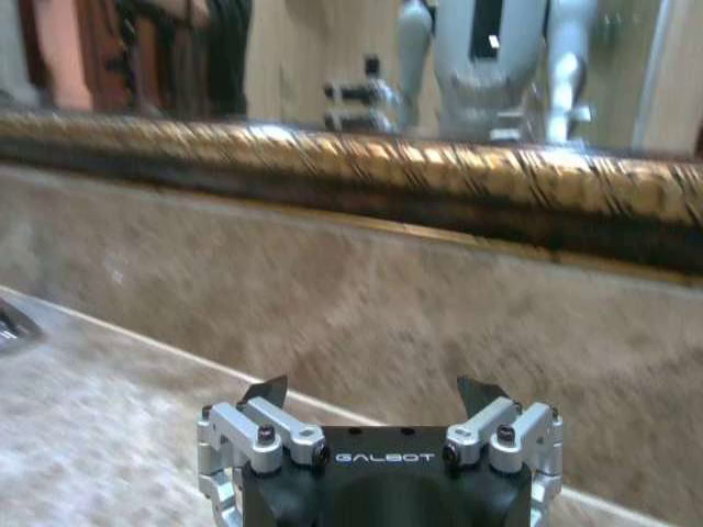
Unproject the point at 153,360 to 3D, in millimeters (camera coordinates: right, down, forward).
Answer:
(-206, 69, 364)

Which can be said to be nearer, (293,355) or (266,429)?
(266,429)

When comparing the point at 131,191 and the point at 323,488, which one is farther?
the point at 131,191

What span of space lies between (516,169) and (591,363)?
0.112 m

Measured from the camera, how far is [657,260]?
214 mm

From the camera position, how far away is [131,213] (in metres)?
0.369

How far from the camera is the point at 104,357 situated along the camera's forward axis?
1.198 feet

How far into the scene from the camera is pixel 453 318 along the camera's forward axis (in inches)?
10.48

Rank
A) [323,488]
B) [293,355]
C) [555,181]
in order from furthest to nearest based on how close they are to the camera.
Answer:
1. [293,355]
2. [555,181]
3. [323,488]

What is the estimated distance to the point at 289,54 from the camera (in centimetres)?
228.5

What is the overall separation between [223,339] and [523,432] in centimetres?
29.6

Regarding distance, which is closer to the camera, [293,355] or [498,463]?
[498,463]

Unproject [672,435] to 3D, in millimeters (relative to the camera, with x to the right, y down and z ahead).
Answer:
(204, 79, 227)

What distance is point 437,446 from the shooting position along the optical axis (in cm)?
12.6

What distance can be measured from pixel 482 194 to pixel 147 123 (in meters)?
0.295

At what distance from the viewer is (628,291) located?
223mm

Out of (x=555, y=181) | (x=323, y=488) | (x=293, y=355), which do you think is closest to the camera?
(x=323, y=488)

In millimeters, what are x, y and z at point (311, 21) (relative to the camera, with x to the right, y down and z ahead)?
(-296, -1292, 2452)

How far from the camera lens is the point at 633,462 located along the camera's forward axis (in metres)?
0.238

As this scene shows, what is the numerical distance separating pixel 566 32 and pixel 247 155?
2.943 ft

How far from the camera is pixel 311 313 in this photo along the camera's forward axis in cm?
31.1

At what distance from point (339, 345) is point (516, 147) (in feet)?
0.579

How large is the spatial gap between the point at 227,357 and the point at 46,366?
0.582ft
